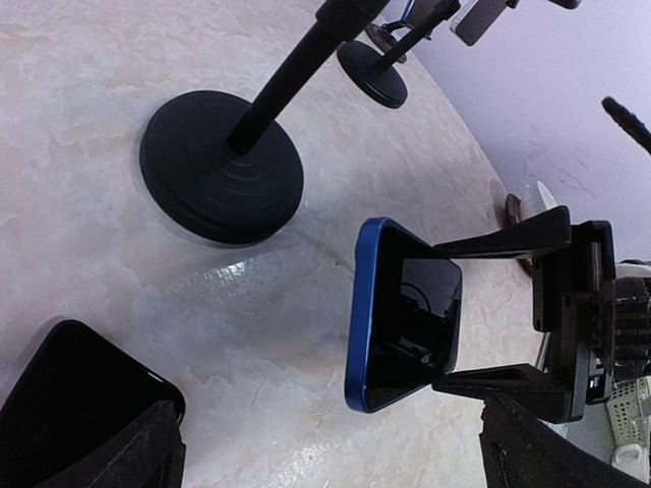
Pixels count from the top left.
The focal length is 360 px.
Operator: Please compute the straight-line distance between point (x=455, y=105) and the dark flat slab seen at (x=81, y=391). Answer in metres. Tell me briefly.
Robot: approx 0.762 m
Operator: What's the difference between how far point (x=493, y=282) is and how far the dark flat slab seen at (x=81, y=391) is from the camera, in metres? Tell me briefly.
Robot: Something like 0.288 m.
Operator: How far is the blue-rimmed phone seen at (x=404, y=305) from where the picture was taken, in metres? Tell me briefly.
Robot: 0.141 m from the camera.
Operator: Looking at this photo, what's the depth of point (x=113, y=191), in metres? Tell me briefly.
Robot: 0.170 m from the camera.
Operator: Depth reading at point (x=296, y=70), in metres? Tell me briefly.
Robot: Somewhere near 0.160 m.
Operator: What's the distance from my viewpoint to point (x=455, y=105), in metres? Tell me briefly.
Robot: 0.681 m or so.
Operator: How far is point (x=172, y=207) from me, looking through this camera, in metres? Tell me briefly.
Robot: Somewhere near 0.183 m.
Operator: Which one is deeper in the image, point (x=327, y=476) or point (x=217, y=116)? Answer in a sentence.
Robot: Point (x=217, y=116) is further.
